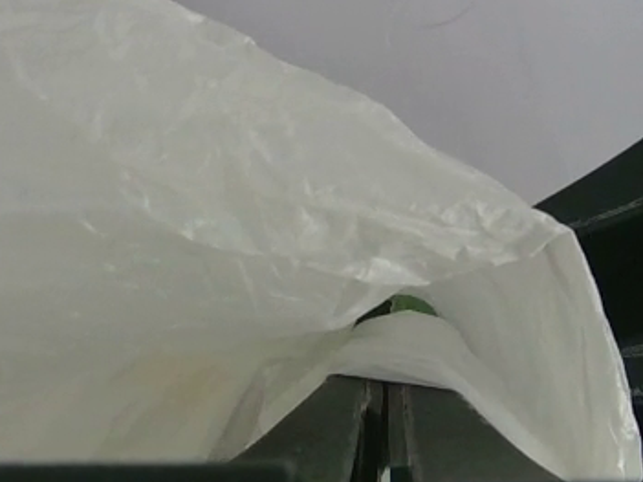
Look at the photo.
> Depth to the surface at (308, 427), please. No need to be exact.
approximately 9 centimetres
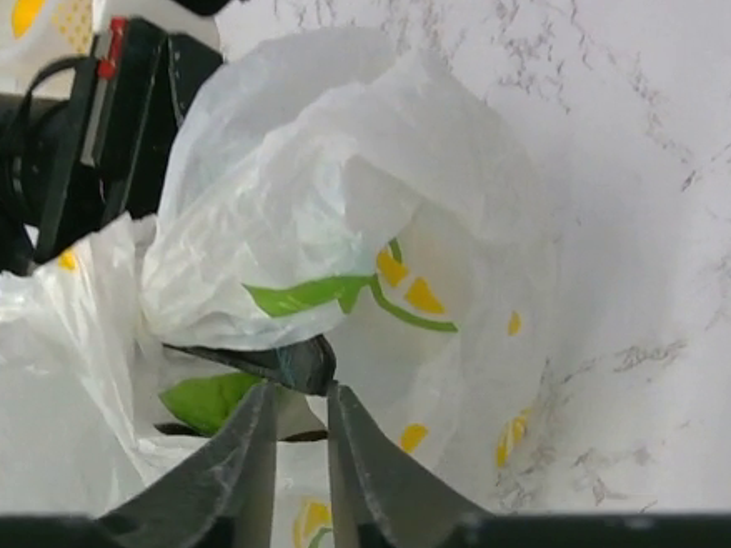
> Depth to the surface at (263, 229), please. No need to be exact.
approximately 18 centimetres
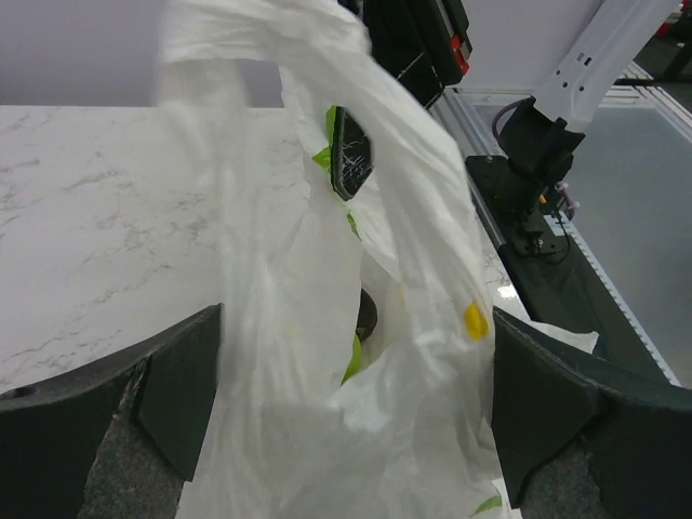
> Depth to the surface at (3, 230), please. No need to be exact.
approximately 47 centimetres
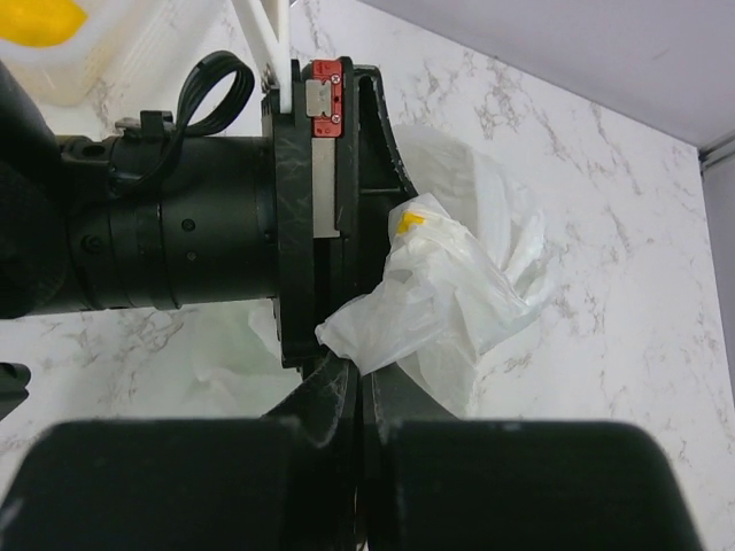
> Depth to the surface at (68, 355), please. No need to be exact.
approximately 34 centimetres
